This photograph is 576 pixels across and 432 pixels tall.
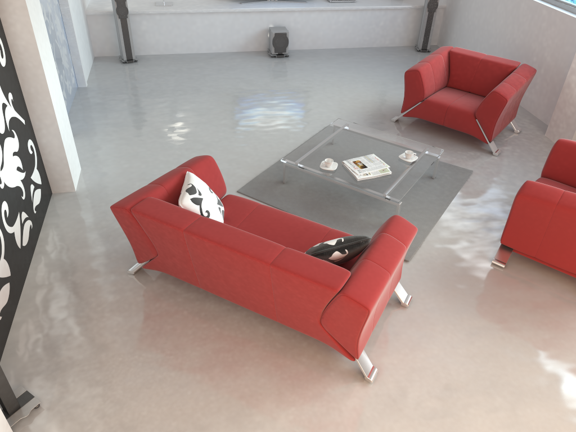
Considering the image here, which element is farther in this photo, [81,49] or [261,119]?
[81,49]

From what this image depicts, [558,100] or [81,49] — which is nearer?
[558,100]

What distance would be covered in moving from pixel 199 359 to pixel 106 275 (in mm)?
1082

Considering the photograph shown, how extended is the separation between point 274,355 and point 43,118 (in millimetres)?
2726

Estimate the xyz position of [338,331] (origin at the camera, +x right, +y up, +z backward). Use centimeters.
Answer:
(29, -66, -285)

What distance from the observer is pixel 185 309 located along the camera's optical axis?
343 cm

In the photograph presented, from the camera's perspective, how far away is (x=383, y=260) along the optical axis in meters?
2.86

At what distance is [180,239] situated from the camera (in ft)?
9.97

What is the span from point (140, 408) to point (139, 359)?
1.13 feet

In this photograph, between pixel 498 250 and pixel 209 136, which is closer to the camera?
pixel 498 250

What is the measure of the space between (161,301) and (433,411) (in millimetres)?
1899

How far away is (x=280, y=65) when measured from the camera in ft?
24.2

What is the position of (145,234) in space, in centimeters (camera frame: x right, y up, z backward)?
(-92, -12, -324)

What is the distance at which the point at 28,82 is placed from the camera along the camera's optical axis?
3.91 meters

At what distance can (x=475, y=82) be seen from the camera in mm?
5722

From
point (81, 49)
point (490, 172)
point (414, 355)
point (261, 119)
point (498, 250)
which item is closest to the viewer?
point (414, 355)

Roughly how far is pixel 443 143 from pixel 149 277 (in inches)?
140

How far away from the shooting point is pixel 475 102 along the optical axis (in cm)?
553

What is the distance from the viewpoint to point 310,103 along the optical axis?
20.6ft

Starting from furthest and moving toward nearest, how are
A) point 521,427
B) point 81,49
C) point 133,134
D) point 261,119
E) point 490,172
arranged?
point 81,49
point 261,119
point 133,134
point 490,172
point 521,427

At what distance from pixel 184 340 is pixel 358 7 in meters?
6.30

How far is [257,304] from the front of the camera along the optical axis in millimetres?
3116

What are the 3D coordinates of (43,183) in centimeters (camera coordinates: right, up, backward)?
(-210, 28, -428)
